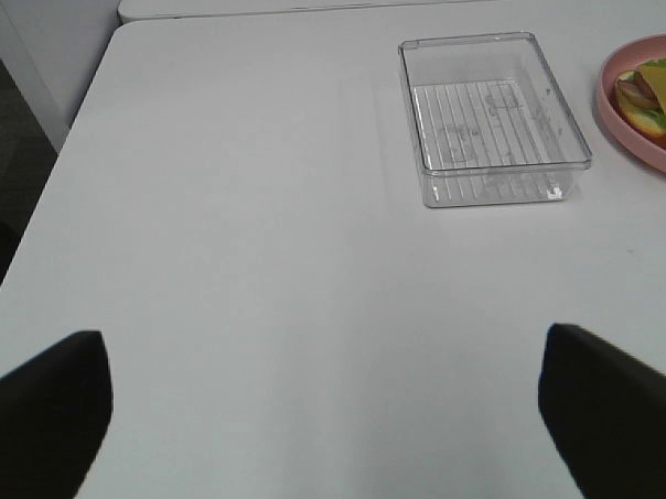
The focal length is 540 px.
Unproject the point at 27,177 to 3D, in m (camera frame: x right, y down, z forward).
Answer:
(-0.919, -0.216, 1.626)

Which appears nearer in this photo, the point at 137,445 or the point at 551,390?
the point at 551,390

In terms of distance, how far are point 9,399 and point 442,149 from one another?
469 millimetres

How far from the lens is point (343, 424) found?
1.181ft

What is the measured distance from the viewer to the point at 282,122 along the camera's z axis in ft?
1.794

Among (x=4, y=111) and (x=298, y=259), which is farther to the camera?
(x=4, y=111)

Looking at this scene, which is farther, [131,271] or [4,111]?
[4,111]

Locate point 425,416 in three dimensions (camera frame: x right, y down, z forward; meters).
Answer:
(0.059, 0.108, 0.361)

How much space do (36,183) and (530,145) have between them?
1531mm

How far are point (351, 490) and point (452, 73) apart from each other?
0.417m

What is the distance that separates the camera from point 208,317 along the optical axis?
1.351 ft

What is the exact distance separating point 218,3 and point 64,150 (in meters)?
0.298

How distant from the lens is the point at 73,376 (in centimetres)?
10.4

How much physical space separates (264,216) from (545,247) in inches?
9.18

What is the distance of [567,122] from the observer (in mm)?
462

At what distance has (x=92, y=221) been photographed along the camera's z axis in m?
0.476

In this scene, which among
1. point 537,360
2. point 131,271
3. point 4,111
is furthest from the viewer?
point 4,111

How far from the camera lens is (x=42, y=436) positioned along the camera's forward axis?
0.312 feet

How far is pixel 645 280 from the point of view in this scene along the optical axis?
41.9 cm

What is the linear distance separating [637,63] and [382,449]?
0.472 meters

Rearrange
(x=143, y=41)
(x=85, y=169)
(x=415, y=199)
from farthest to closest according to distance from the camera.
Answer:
(x=143, y=41), (x=85, y=169), (x=415, y=199)

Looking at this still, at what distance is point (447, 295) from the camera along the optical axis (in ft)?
1.365

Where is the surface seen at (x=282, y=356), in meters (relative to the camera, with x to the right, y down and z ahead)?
(-0.036, 0.076, 0.391)
